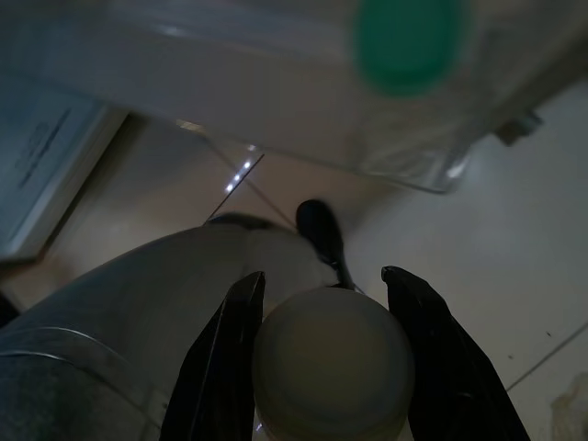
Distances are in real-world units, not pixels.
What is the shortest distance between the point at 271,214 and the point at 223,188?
0.329ft

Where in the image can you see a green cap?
(409, 37)

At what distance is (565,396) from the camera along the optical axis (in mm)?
541

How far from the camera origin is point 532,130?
1.747 ft

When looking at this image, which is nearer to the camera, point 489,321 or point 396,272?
point 396,272

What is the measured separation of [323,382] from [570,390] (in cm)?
65.0

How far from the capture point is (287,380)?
0.075 meters

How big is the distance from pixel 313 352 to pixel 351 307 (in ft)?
0.047

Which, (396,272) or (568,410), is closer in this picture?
(396,272)

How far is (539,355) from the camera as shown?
547mm

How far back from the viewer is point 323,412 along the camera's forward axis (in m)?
0.070

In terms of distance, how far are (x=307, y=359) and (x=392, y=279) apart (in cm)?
3.4

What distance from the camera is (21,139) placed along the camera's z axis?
580 mm

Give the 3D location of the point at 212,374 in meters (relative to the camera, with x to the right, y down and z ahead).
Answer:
(-0.015, 0.029, 0.068)

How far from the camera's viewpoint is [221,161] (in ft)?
2.187

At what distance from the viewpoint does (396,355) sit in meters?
0.078

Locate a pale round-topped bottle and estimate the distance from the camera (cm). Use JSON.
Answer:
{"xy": [333, 362], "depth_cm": 7.6}

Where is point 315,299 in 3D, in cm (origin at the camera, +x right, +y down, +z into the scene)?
(0.5, 2.0, 8.9)

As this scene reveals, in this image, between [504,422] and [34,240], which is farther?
[34,240]
